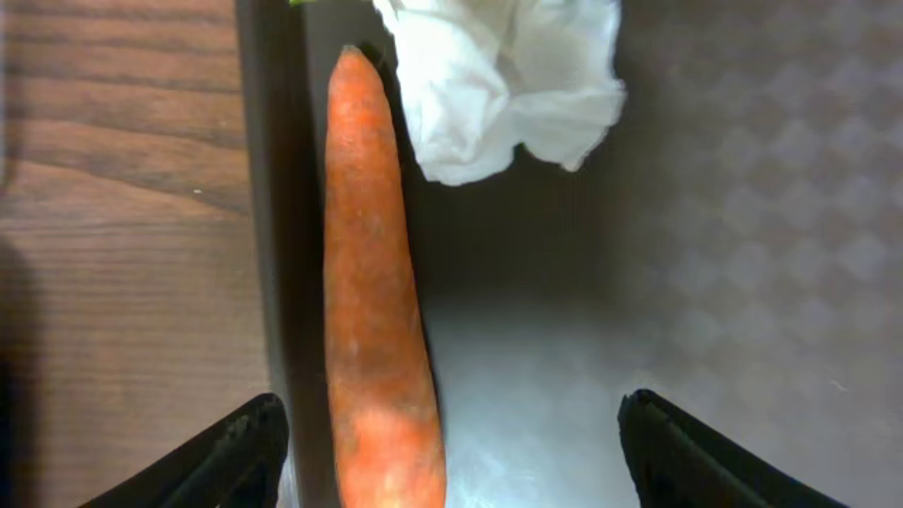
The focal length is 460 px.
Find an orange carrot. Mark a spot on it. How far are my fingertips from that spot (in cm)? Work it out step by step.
Where the fingertips would meet: pixel (450, 416), depth ≈ 9.5 cm
Orange carrot: pixel (387, 435), depth ≈ 11.0 cm
Ahead = object depth - fingertip depth = 11.0 - 9.5 = 1.5 cm
Right of the fingertips ≈ -1.5 cm
Down from the fingertips ≈ 1.0 cm
Straight-line distance = √(ahead² + right² + down²) = √(1.5² + (-1.5)² + 1.0²) = 2.3 cm
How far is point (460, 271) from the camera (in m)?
0.138
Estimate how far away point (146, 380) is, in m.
0.140
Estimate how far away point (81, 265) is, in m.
0.139
